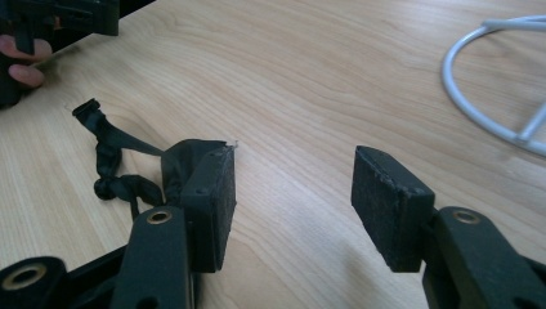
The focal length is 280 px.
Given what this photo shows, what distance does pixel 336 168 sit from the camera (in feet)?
0.518

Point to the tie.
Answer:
(120, 174)

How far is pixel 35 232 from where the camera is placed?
168mm

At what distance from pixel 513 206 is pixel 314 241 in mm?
93

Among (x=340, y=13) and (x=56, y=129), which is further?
(x=340, y=13)

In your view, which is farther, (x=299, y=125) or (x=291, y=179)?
(x=299, y=125)

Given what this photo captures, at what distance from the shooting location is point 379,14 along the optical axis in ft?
0.820

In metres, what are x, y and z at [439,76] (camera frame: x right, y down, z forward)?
(0.113, -0.053, 0.188)

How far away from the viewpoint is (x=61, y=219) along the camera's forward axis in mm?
170

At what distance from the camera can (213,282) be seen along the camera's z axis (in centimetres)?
13.1

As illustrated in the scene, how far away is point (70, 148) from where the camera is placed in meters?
0.211

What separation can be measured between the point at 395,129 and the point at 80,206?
200 millimetres

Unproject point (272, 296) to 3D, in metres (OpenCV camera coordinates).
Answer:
(0.000, 0.063, 0.122)

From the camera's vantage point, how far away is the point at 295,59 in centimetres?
22.9

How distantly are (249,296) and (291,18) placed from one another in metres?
0.247

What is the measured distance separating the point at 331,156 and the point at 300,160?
18mm

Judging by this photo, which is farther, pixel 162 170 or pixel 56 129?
pixel 56 129

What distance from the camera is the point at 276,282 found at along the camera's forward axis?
126mm
